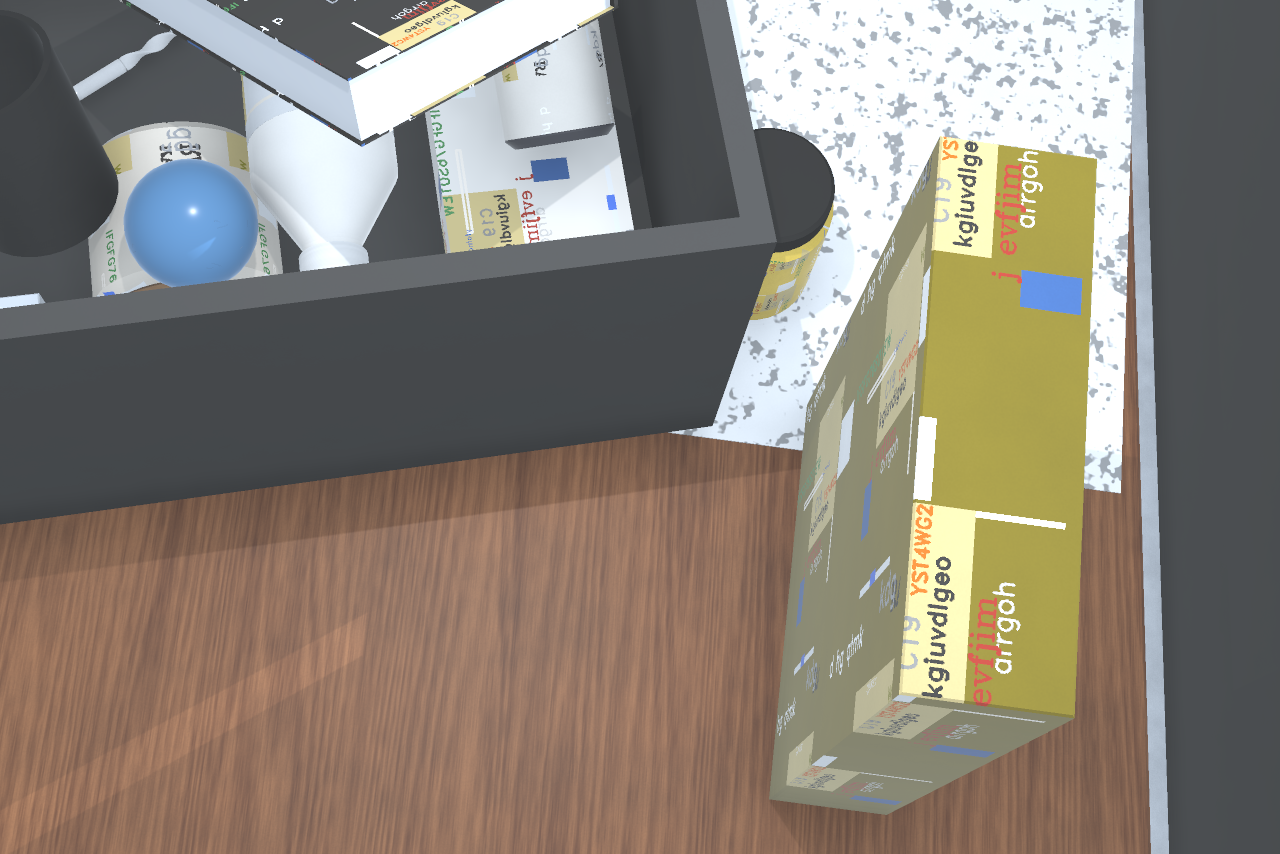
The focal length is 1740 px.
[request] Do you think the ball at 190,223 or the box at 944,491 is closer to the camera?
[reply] the box
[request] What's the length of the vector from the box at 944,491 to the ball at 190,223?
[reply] 347 mm
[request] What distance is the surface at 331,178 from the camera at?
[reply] 746 mm
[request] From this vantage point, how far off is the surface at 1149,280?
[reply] 1591 mm
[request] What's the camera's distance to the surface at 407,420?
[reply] 782 mm
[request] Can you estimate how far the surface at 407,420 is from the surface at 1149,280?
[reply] 999 mm
